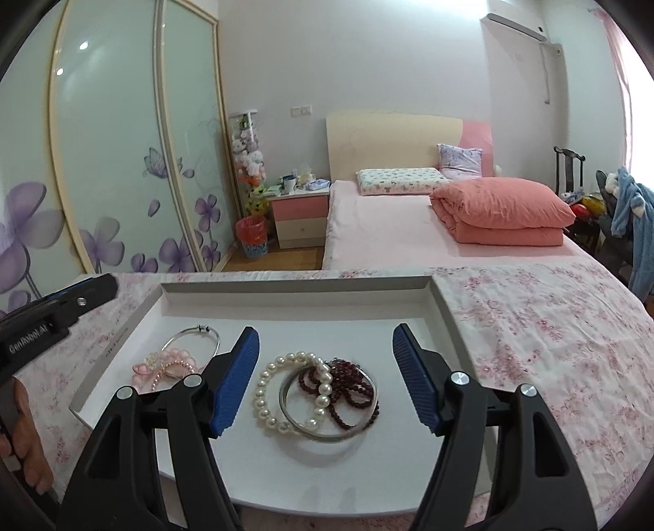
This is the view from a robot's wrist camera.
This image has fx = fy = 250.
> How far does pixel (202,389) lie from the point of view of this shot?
Approximately 7 cm
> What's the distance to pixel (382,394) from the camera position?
Approximately 17 cm
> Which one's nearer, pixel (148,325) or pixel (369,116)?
Pixel (148,325)
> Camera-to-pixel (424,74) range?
Approximately 155 cm
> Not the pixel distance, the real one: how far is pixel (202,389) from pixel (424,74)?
Approximately 238 cm
